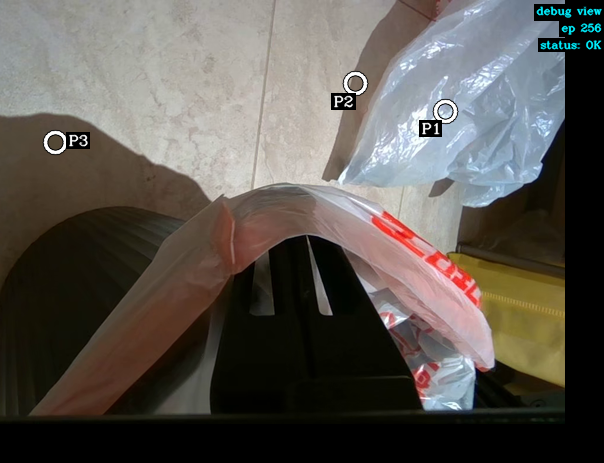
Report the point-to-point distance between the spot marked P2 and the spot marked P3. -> 0.379 m
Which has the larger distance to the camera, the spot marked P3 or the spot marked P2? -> the spot marked P2
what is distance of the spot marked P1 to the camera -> 0.501 m
